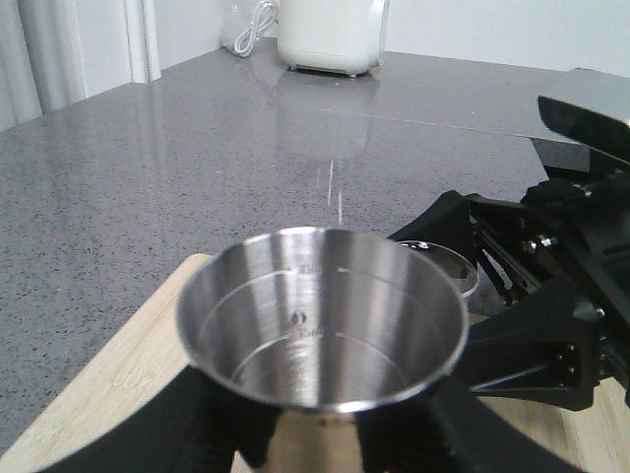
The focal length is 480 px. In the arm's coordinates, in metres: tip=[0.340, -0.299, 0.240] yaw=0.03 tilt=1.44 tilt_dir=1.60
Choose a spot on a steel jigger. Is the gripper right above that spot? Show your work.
Steel jigger: pixel (320, 320)
Going straight down, the gripper lands at: (313, 354)
Error right in the image ~ 0.001 m
Error up in the image ~ -0.006 m, ignoring height (the point only appears above the landing spot because of the viewpoint)
Image right, in the arm's axes = (cos(yaw), sin(yaw)) = (cos(0.03), sin(0.03)) = (1.000, 0.030)
Image up, in the arm's axes = (-sin(yaw), cos(yaw)) = (-0.030, 1.000)
Move = error right * image right + error up * image up = 0.001 * (1.000, 0.030) + (-0.006) * (-0.030, 1.000) = (0.001, -0.006) m
New position = tip + move = (0.340, -0.299) + (0.001, -0.006) = (0.341, -0.305) m
Length of the move = sqrt(0.001**2 + (-0.006)**2) = 0.006 m
Lined up (within 0.02 m)? 0.006 < 0.02, so yes
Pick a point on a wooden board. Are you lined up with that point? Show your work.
Wooden board: pixel (108, 394)
Going straight down, the gripper lands at: (313, 354)
Error right in the image ~ -0.093 m
Error up in the image ~ 0.079 m, ignoring height (the point only appears below the landing spot because of the viewpoint)
Image right, in the arm's axes = (cos(yaw), sin(yaw)) = (cos(0.03), sin(0.03)) = (1.000, 0.030)
Image up, in the arm's axes = (-sin(yaw), cos(yaw)) = (-0.030, 1.000)
Move = error right * image right + error up * image up = -0.093 * (1.000, 0.030) + 0.079 * (-0.030, 1.000) = (-0.095, 0.076) m
New position = tip + move = (0.340, -0.299) + (-0.095, 0.076) = (0.245, -0.223) m
Length of the move = sqrt((-0.095)**2 + 0.076**2) = 0.122 m
Lined up (within 0.02 m)? 0.122 >= 0.02, so no
